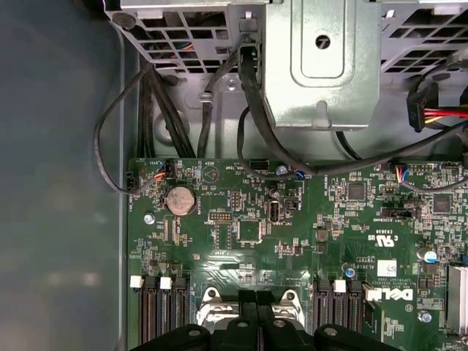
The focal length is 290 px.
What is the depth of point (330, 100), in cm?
12.1
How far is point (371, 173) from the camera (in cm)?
20.0
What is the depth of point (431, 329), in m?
0.199
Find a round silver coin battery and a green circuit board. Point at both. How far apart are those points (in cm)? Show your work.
Round silver coin battery: at (180, 199), depth ≈ 20.2 cm
Green circuit board: at (292, 242), depth ≈ 20.4 cm
Gap in the image plane ≈ 8.4 cm
Depth gap = 20.4 − 20.2 = 0.2 cm
Total distance = √(gap in the image plane² + depth gap²) = √(8.4² + 0.2²) = 8.4 cm
